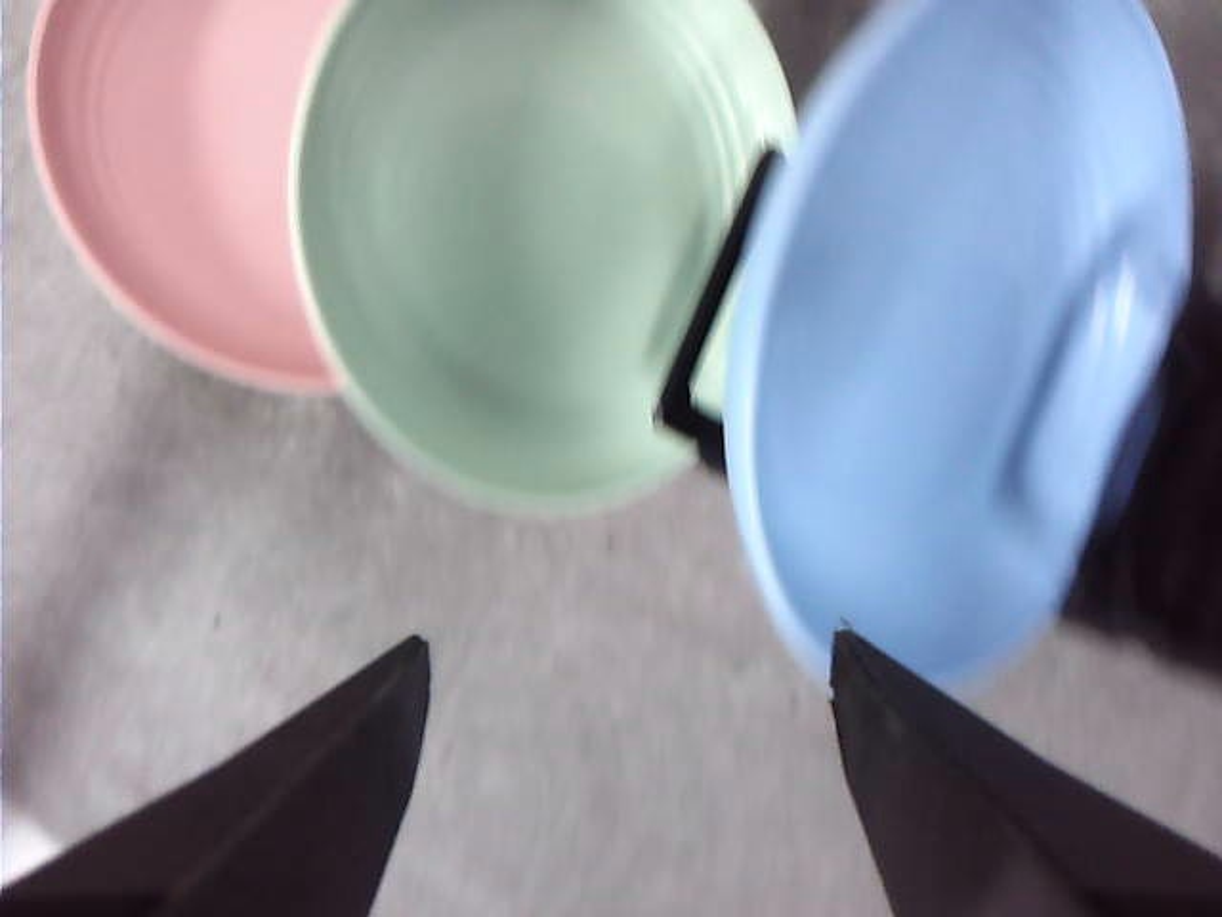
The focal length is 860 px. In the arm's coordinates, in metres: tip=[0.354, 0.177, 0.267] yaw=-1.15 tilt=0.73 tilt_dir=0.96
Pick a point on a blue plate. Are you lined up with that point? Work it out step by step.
Blue plate: pixel (955, 344)
Spot straight below the gripper: (793, 666)
Gap right in the picture: about 0.040 m
Gap up in the picture: about 0.097 m
Picture right, in the arm's axes = (cos(yaw), sin(yaw)) = (cos(-1.15), sin(-1.15)) = (0.408, -0.913)
Picture up, in the arm's axes = (-sin(yaw), cos(yaw)) = (0.913, 0.408)
Move = gap right * picture right + gap up * picture up = 0.040 * (0.408, -0.913) + 0.097 * (0.913, 0.408) = (0.105, 0.003) m
Target = tip + move = (0.354, 0.177) + (0.105, 0.003) = (0.459, 0.180) m
Distance to move = sqrt(0.105^2 + 0.003^2) = 0.105 m
Lined up (within 0.02 m)? 0.105 >= 0.02, so no
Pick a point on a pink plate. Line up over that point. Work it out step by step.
Pink plate: pixel (163, 182)
Spot straight below the gripper: (793, 666)
Gap right in the picture: about -0.247 m
Gap up in the picture: about 0.185 m
Picture right, in the arm's axes = (cos(yaw), sin(yaw)) = (cos(-1.15), sin(-1.15)) = (0.408, -0.913)
Picture up, in the arm's axes = (-sin(yaw), cos(yaw)) = (0.913, 0.408)
Move = gap right * picture right + gap up * picture up = -0.247 * (0.408, -0.913) + 0.185 * (0.913, 0.408) = (0.068, 0.301) m
Target = tip + move = (0.354, 0.177) + (0.068, 0.301) = (0.422, 0.478) m
Distance to move = sqrt(0.068^2 + 0.301^2) = 0.309 m
Lined up already (within 0.02 m)? 0.309 >= 0.02, so no
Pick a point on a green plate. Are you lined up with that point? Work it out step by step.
Green plate: pixel (526, 237)
Spot straight below the gripper: (793, 666)
Gap right in the picture: about -0.099 m
Gap up in the picture: about 0.149 m
Picture right, in the arm's axes = (cos(yaw), sin(yaw)) = (cos(-1.15), sin(-1.15)) = (0.408, -0.913)
Picture up, in the arm's axes = (-sin(yaw), cos(yaw)) = (0.913, 0.408)
Move = gap right * picture right + gap up * picture up = -0.099 * (0.408, -0.913) + 0.149 * (0.913, 0.408) = (0.096, 0.151) m
Target = tip + move = (0.354, 0.177) + (0.096, 0.151) = (0.450, 0.328) m
Distance to move = sqrt(0.096^2 + 0.151^2) = 0.179 m
Lined up (within 0.02 m)? 0.179 >= 0.02, so no
